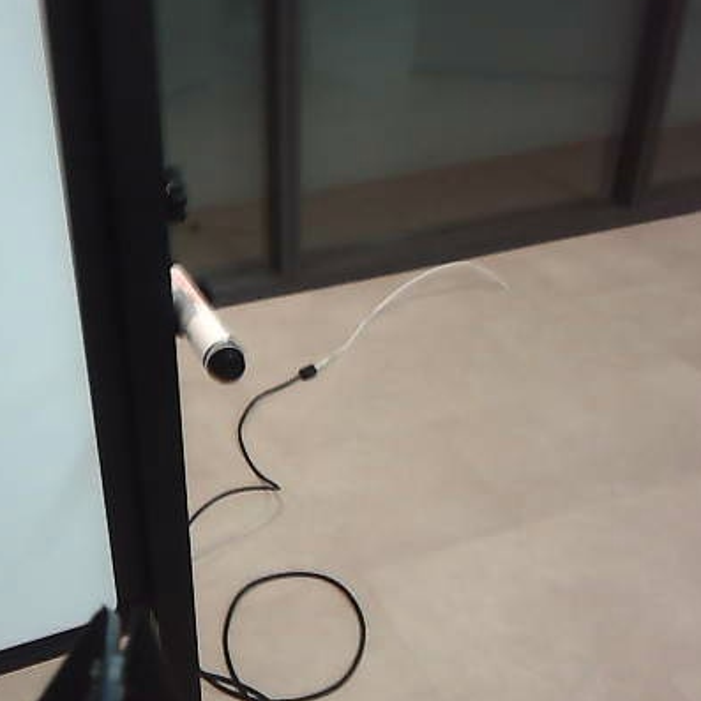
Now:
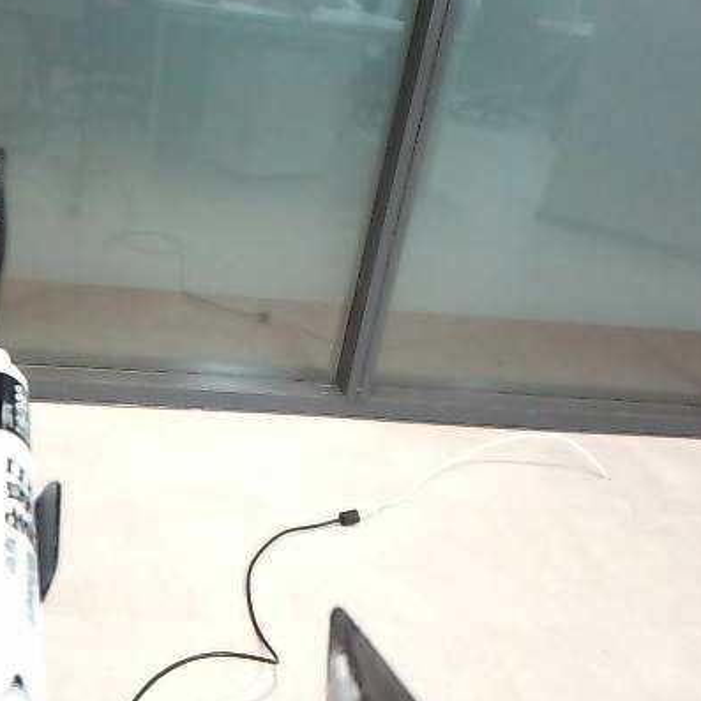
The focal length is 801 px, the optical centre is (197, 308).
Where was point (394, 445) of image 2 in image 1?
[331, 305]
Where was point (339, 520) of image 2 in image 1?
[300, 376]
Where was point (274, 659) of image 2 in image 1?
[276, 487]
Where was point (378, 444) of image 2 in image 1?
[318, 307]
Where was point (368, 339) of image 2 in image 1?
[289, 222]
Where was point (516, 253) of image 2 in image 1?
[396, 117]
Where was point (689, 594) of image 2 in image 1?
[585, 359]
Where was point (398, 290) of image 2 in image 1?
[305, 173]
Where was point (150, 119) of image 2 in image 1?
hidden
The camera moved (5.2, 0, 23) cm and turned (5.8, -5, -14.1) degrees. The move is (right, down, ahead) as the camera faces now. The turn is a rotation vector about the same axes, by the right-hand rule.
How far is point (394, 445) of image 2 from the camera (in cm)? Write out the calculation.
Match in image 1: (331, 305)
Lens distortion: small
Corrected for the turn = (331, 305) rotated by (-5.8, 5, 14.1) degrees = (391, 429)
Parallax in y = 429 − 445 = -16 px
Pixels from centre = 429 − 308 = 121 px
Depth = (focal length × move down − pixels from centre × move ahead) / parallax = (801 × 0 − 121 × 23) / (-16) = (0 − 2783) / (-16) = -2783 / (-16) = 173.9 cm
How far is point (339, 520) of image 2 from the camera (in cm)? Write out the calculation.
Match in image 1: (300, 376)
Lens distortion: small
Corrected for the turn = (300, 376) rotated by (-5.8, 5, 14.1) degrees = (343, 492)
Parallax in y = 492 − 520 = -28 px
Pixels from centre = 492 − 308 = 184 px
Depth = (focal length × move down − pixels from centre × move ahead) / parallax = (801 × 0 − 184 × 23) / (-28) = (0 − 4232) / (-28) = -4232 / (-28) = 151.1 cm
